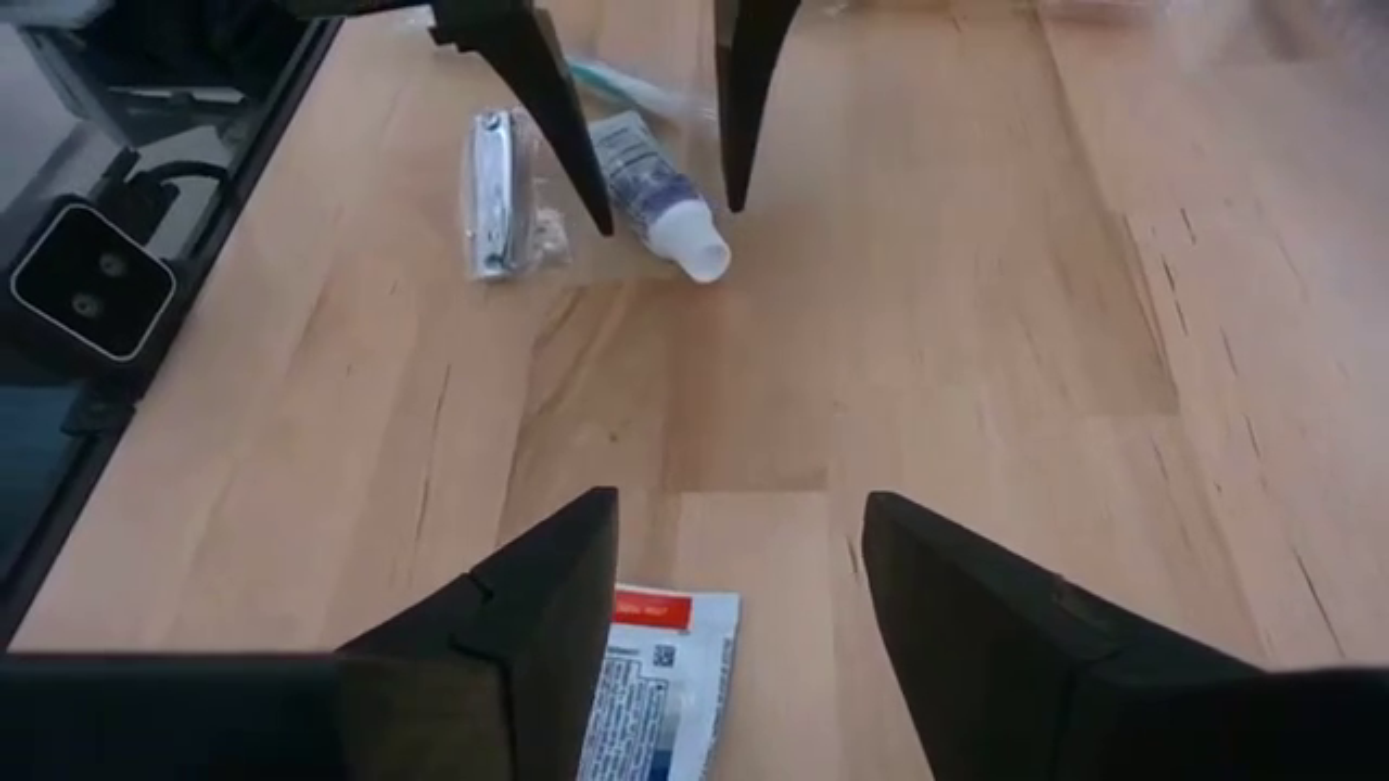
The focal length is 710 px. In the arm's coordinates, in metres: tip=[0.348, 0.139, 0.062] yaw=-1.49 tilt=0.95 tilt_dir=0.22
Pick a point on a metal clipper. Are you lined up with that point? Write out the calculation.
Metal clipper: pixel (500, 189)
Going straight down, the gripper lands at: (790, 638)
Offset right in the picture ≈ -0.094 m
Offset up in the picture ≈ 0.162 m
Picture right, in the arm's axes = (cos(yaw), sin(yaw)) = (cos(-1.49), sin(-1.49)) = (0.081, -0.997)
Picture up, in the arm's axes = (-sin(yaw), cos(yaw)) = (0.997, 0.081)
Move = offset right × picture right + offset up × picture up = -0.094 × (0.081, -0.997) + 0.162 × (0.997, 0.081) = (0.154, 0.107) m
Goal = tip + move = (0.348, 0.139) + (0.154, 0.107) = (0.502, 0.246) m
Distance to move = √(0.154² + 0.107²) = 0.188 m
Lined up (within 0.02 m)? 0.188 ≥ 0.02, so no
